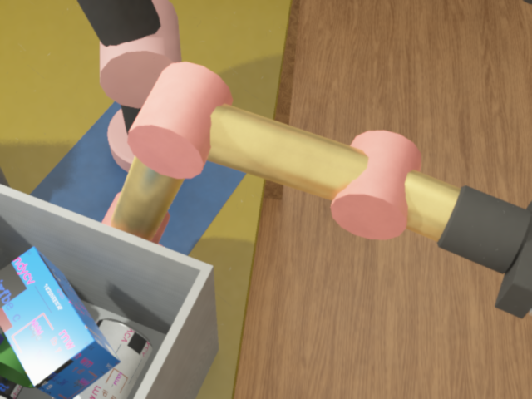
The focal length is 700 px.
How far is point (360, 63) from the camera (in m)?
2.413
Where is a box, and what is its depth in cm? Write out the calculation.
Pixel: (51, 327)
Edges: (6, 266), (86, 387)
Size in pixels = √((86 − 6)² + (387 − 266)²) = 145 px
True size ≈ 15.1 cm
Depth = focal length × true size / size in pixels = 700 × 15.1 / 145 = 72.9 cm
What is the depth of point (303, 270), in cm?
195.5
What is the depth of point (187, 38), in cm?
117.8
